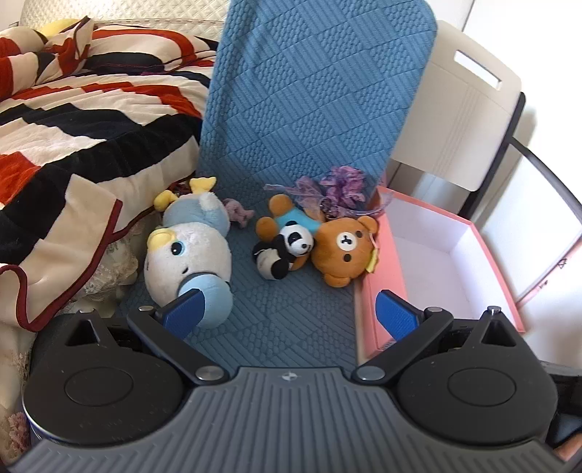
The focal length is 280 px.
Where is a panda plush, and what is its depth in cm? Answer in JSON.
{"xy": [275, 257], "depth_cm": 46.0}
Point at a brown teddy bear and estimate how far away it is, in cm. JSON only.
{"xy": [344, 247], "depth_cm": 47.4}
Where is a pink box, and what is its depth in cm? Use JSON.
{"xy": [435, 258], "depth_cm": 61.9}
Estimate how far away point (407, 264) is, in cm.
57.8
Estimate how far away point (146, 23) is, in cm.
94.7
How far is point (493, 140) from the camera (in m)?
0.50
